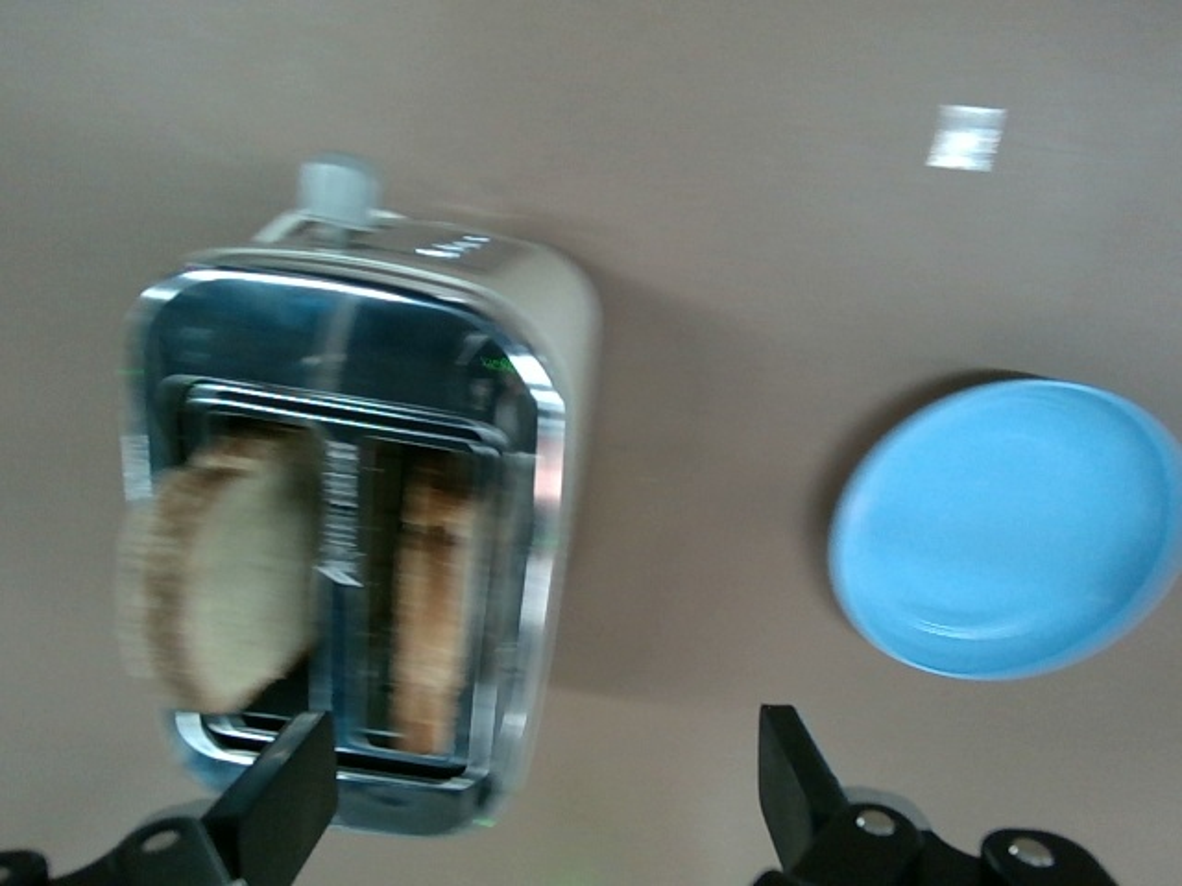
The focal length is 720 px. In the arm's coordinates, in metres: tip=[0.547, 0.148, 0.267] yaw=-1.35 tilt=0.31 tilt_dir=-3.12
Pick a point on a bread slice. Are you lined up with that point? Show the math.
Bread slice: at (218, 554)
Going straight down, the gripper lands at: (606, 379)
Error right in the picture: about -0.115 m
Error up in the picture: about 0.004 m
Picture right, in the arm's axes = (cos(yaw), sin(yaw)) = (cos(-1.35), sin(-1.35)) = (0.219, -0.976)
Picture up, in the arm's axes = (-sin(yaw), cos(yaw)) = (0.976, 0.219)
Move = error right * picture right + error up * picture up = -0.115 * (0.219, -0.976) + 0.004 * (0.976, 0.219) = (-0.021, 0.113) m
Goal = tip + move = (0.547, 0.148) + (-0.021, 0.113) = (0.526, 0.261) m
Length of the move = sqrt((-0.021)^2 + 0.113^2) = 0.115 m
Lined up (within 0.02 m)? 0.115 >= 0.02, so no
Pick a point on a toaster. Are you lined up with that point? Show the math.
Toaster: at (383, 333)
Going straight down, the gripper lands at: (606, 379)
Error right in the picture: about -0.061 m
Error up in the picture: about 0.070 m
Picture right, in the arm's axes = (cos(yaw), sin(yaw)) = (cos(-1.35), sin(-1.35)) = (0.219, -0.976)
Picture up, in the arm's axes = (-sin(yaw), cos(yaw)) = (0.976, 0.219)
Move = error right * picture right + error up * picture up = -0.061 * (0.219, -0.976) + 0.070 * (0.976, 0.219) = (0.055, 0.075) m
Goal = tip + move = (0.547, 0.148) + (0.055, 0.075) = (0.602, 0.223) m
Length of the move = sqrt(0.055^2 + 0.075^2) = 0.093 m
Lined up (within 0.02 m)? 0.093 >= 0.02, so no
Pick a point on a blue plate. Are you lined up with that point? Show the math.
Blue plate: at (1007, 536)
Going straight down, the gripper lands at: (606, 379)
Error right in the picture: about 0.244 m
Error up in the picture: about -0.098 m
Picture right, in the arm's axes = (cos(yaw), sin(yaw)) = (cos(-1.35), sin(-1.35)) = (0.219, -0.976)
Picture up, in the arm's axes = (-sin(yaw), cos(yaw)) = (0.976, 0.219)
Move = error right * picture right + error up * picture up = 0.244 * (0.219, -0.976) + (-0.098) * (0.976, 0.219) = (-0.042, -0.260) m
Goal = tip + move = (0.547, 0.148) + (-0.042, -0.260) = (0.505, -0.112) m
Length of the move = sqrt((-0.042)^2 + (-0.260)^2) = 0.263 m
Lined up (within 0.02 m)? 0.263 >= 0.02, so no
